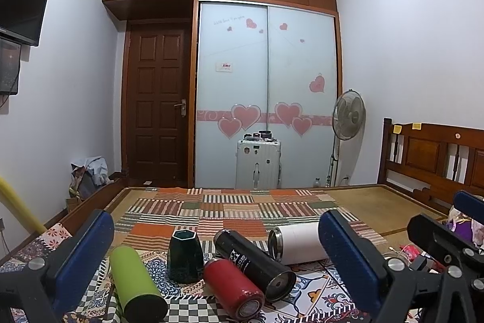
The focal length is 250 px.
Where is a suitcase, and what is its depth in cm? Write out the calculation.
Pixel: (258, 163)
Opposite edges: (236, 163), (279, 165)
Size in pixels = sqrt((279 - 236)**2 + (165 - 163)**2) = 43 px
Real size ~ 36.7 cm
Distance = focal length * real size / size in pixels = 250 * 36.7 / 43 = 213.4 cm
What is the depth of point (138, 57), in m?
2.886
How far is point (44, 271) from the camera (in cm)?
6.1
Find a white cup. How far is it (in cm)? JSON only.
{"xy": [298, 244], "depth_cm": 42.9}
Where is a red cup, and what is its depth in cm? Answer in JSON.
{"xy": [234, 287], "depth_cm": 31.2}
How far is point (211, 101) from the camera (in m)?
2.380
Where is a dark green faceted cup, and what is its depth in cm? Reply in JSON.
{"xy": [184, 255], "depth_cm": 40.3}
